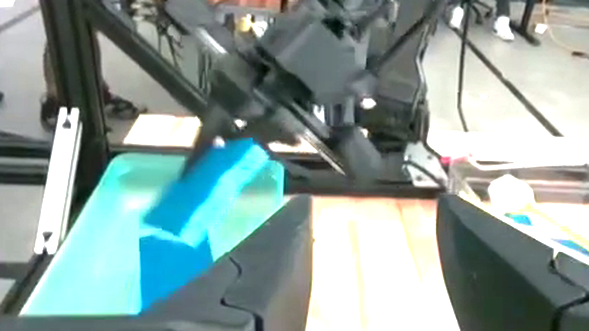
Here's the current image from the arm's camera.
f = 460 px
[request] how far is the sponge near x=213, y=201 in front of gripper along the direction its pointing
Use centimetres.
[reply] About 15.9 centimeters.
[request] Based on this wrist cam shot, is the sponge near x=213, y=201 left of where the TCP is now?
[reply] Yes.
